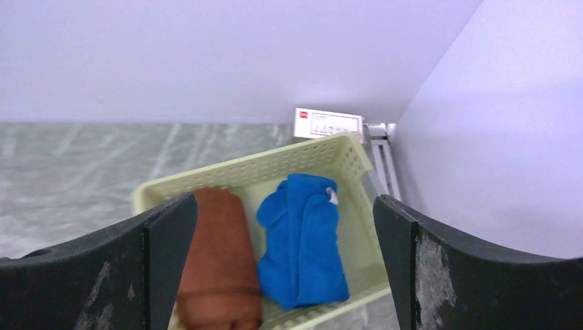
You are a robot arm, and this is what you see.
Is the blue towel at (302,280) over 16 centimetres across? (yes/no) No
Looking through the camera, how would the blue towel at (302,280) have to move, left/right, up/down and forward/back, to end up at the pale green basket at (331,157)? (in cm) Round it. 5 right, 14 up and 12 forward
What horizontal direction, left or right, takes the rust-brown towel at (219,291) to the pale green basket at (331,157) in this picture? right
